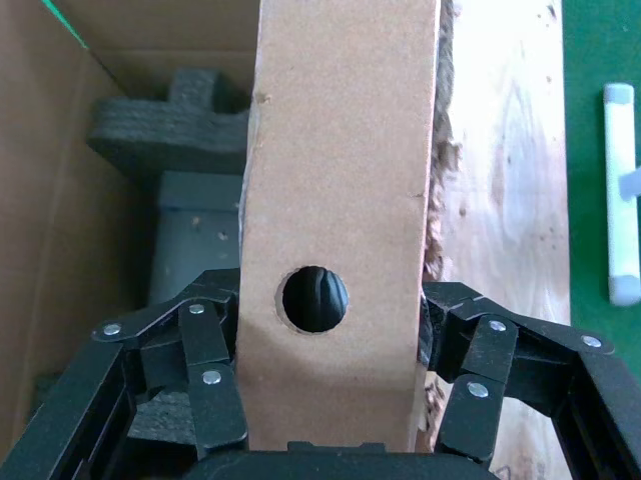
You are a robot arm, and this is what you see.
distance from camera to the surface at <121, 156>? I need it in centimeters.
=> 41.0 centimeters
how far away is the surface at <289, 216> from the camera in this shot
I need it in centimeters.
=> 12.3 centimeters
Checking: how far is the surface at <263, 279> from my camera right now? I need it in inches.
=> 4.8 inches
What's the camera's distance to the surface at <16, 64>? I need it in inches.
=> 11.3 inches
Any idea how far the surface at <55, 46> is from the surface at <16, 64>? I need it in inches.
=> 1.9 inches
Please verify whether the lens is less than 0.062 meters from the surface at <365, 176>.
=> No
